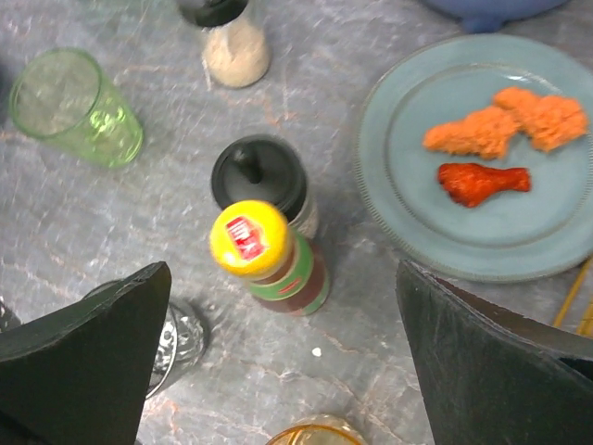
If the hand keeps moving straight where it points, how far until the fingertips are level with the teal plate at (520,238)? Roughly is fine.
I'd say 11 cm.
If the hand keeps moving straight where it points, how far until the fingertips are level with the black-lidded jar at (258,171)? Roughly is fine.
I'd say 10 cm.
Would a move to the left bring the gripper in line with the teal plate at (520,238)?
no
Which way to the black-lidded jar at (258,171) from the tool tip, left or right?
Left.
